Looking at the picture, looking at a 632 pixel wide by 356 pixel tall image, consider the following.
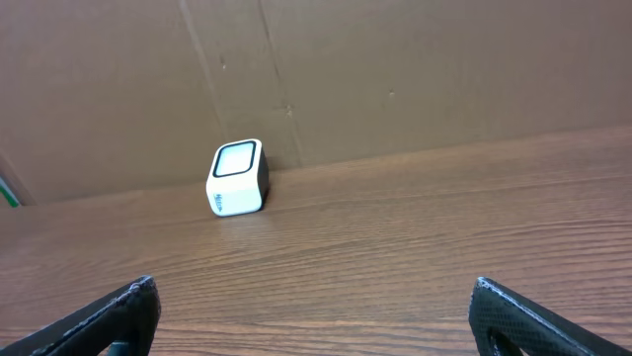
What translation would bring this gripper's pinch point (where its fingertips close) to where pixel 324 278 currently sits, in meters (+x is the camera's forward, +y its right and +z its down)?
(0.265, 0.013, 0.079)

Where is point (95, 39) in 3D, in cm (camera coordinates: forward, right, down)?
(62.9, -43.2, -27.3)

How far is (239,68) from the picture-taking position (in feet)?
1.979

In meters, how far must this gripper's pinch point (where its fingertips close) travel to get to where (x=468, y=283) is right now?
0.271

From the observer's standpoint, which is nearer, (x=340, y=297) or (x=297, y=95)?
(x=340, y=297)

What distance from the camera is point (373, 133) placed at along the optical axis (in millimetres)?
612

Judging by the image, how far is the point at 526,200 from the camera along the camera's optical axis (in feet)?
1.321

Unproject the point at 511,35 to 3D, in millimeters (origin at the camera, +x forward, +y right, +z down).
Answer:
(501, 313, -224)

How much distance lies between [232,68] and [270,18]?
11.7cm

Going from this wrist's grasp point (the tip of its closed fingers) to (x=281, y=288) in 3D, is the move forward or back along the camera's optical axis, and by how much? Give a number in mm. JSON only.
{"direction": "forward", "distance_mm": 266}

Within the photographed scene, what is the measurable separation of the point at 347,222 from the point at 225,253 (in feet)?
0.573

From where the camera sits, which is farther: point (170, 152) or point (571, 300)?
point (170, 152)

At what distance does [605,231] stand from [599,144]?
23.0 cm

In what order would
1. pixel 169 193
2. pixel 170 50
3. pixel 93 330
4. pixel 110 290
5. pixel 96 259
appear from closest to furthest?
pixel 93 330 → pixel 110 290 → pixel 96 259 → pixel 170 50 → pixel 169 193

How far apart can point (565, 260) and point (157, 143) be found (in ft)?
2.406

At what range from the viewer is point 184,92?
64.5 centimetres

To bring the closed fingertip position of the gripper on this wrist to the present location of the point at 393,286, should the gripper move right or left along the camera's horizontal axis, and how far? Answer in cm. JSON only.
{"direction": "right", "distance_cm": 8.3}

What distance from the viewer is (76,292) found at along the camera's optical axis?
44.2 centimetres

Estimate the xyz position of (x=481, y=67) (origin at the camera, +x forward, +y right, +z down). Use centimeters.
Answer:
(52.9, 28.0, -18.1)

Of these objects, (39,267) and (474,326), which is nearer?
(474,326)

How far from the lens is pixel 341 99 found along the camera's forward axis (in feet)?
1.949

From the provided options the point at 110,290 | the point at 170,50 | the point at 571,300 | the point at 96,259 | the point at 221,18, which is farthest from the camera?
the point at 170,50

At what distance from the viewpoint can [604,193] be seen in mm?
382

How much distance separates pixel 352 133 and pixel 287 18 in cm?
23.5

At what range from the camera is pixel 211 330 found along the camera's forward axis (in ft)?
1.074

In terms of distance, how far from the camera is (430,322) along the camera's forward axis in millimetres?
281

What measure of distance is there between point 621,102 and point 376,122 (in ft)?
1.279
